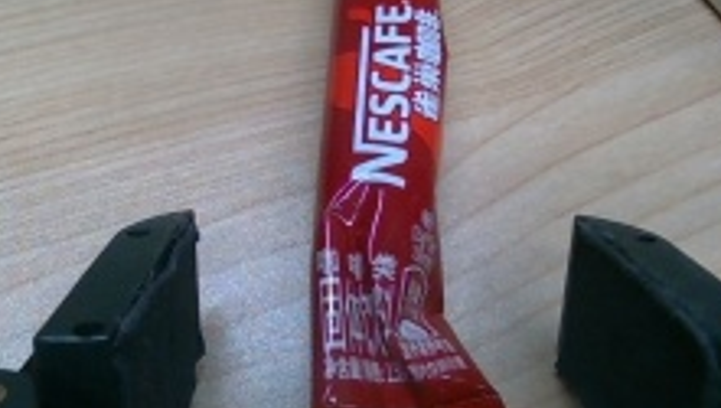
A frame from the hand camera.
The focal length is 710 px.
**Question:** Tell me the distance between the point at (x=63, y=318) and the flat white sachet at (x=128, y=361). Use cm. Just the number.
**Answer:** not visible

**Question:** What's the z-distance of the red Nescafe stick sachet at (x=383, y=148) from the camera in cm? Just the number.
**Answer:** 11.4

